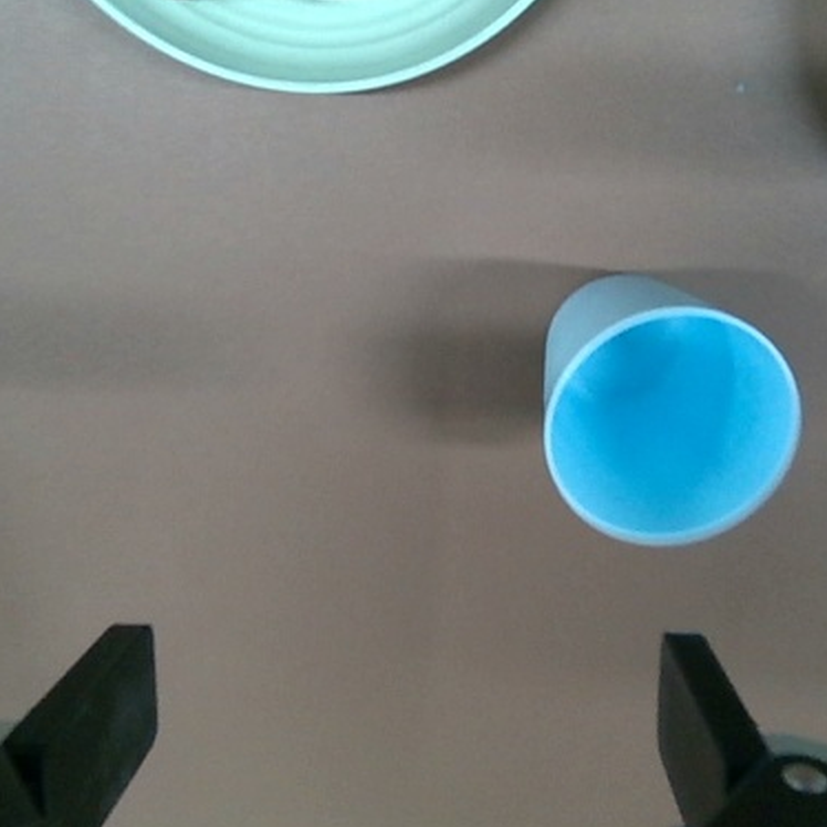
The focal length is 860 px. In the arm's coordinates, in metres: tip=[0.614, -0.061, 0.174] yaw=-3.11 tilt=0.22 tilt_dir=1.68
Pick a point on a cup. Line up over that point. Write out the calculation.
Cup: at (668, 399)
Where the gripper would land: (426, 375)
Offset right in the picture ≈ 0.093 m
Offset up in the picture ≈ -0.007 m
Picture right, in the arm's axes = (cos(yaw), sin(yaw)) = (cos(-3.11), sin(-3.11)) = (-1.000, -0.032)
Picture up, in the arm's axes = (-sin(yaw), cos(yaw)) = (0.032, -1.000)
Move = offset right × picture right + offset up × picture up = 0.093 × (-1.000, -0.032) + (-0.007) × (0.032, -1.000) = (-0.093, 0.004) m
Goal = tip + move = (0.614, -0.061) + (-0.093, 0.004) = (0.521, -0.057) m
Distance to move = √((-0.093)² + 0.004²) = 0.093 m
Already lined up (within 0.02 m)? 0.093 ≥ 0.02, so no
